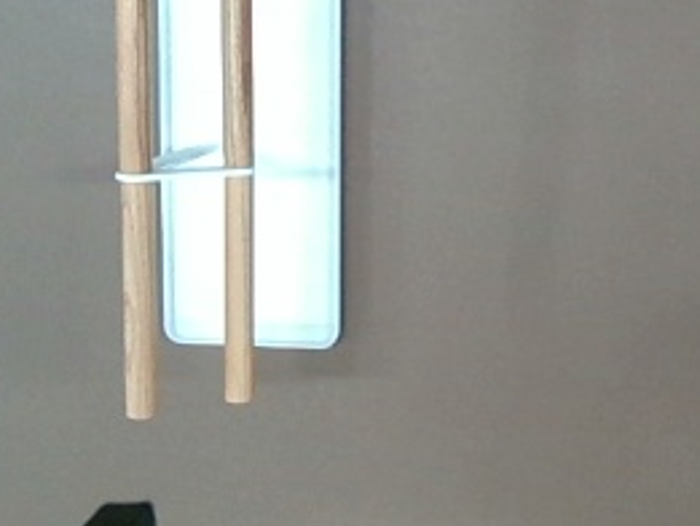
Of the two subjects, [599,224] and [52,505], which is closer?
[599,224]

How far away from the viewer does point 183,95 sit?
633mm

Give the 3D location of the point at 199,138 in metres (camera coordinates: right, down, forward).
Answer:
(-0.087, -0.075, 0.636)

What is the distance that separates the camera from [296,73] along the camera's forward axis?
617 millimetres

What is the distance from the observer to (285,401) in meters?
0.664

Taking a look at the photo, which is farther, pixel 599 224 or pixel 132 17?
pixel 599 224

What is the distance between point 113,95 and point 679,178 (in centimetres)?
34.1

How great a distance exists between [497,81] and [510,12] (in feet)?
0.136

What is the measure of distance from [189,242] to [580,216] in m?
0.236

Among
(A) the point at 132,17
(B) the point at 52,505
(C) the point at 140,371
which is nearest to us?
(A) the point at 132,17

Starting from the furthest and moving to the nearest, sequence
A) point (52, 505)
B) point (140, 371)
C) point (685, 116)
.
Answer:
point (52, 505)
point (685, 116)
point (140, 371)

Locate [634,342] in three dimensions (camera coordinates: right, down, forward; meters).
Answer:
(0.171, 0.048, 0.612)

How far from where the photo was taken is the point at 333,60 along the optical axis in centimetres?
61.1

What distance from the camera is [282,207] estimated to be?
634mm

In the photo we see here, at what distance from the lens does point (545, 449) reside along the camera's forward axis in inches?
25.04

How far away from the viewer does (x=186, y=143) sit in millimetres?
638

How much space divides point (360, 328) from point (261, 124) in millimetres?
136

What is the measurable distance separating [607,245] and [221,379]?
25.1 centimetres

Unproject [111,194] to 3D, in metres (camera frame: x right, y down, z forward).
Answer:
(-0.141, -0.043, 0.661)

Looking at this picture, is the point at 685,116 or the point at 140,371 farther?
the point at 685,116

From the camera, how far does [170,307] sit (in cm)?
66.2

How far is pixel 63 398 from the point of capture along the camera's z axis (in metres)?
0.693

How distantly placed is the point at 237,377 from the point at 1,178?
0.720 ft
